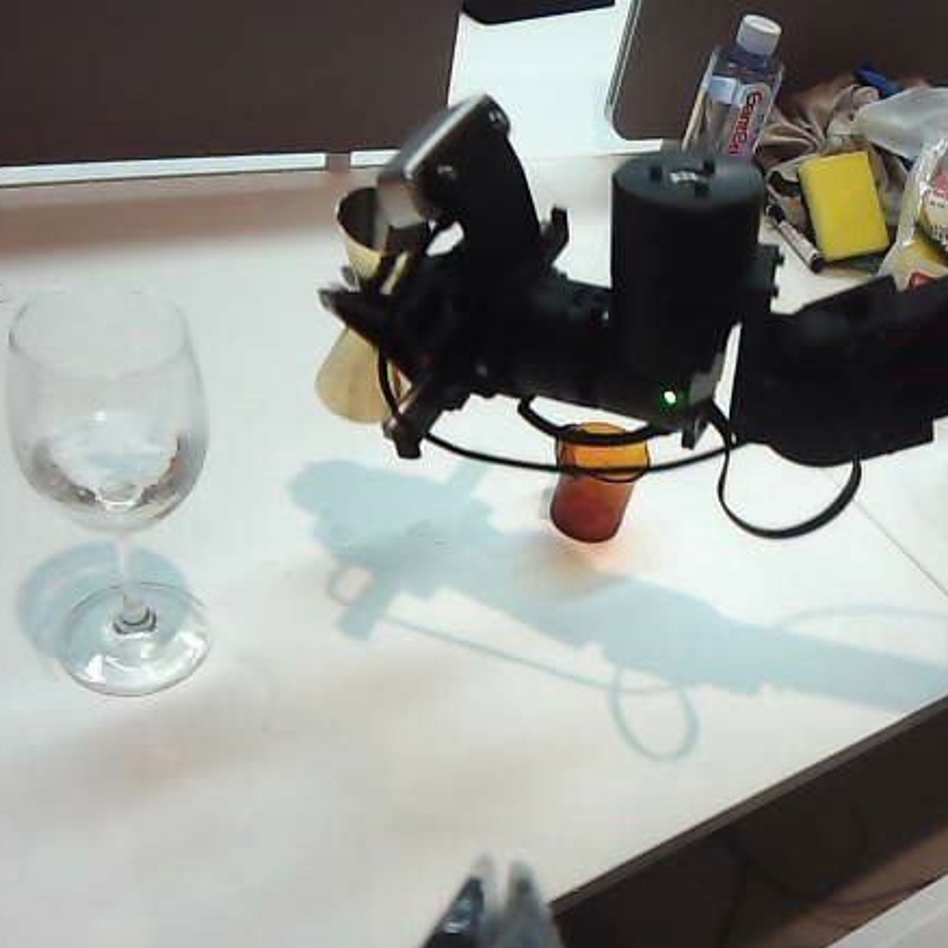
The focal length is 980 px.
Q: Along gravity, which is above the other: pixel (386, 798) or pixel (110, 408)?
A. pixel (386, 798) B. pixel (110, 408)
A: B
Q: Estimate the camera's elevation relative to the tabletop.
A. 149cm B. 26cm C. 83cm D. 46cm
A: D
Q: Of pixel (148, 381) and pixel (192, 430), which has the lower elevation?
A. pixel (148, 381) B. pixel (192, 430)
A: B
